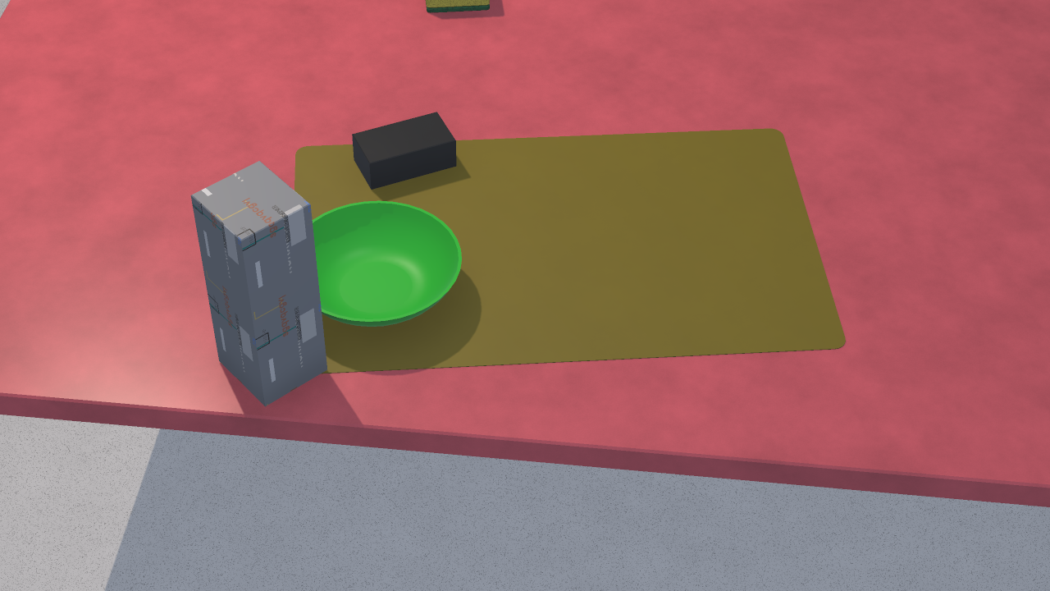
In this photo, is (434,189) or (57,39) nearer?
(434,189)

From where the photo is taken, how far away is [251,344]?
1.35 meters

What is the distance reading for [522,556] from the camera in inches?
83.23

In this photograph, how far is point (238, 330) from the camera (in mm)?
1360

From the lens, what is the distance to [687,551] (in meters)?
2.12

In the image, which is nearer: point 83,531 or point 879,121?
point 879,121

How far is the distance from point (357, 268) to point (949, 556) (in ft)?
3.31

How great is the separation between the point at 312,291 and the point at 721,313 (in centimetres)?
38.4

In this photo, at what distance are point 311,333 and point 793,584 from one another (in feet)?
3.10

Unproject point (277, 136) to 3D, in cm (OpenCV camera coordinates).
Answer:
(-25.4, -16.3, 166.1)

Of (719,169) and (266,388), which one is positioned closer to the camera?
(266,388)

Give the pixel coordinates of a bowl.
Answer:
[382, 262]

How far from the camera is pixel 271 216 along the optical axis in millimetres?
1281

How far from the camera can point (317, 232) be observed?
151.2 centimetres

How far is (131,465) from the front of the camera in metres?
2.21

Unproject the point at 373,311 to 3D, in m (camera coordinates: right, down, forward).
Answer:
(-0.138, 0.015, 1.478)

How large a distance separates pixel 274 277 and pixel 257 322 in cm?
4.5

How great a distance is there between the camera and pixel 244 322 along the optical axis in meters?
1.34
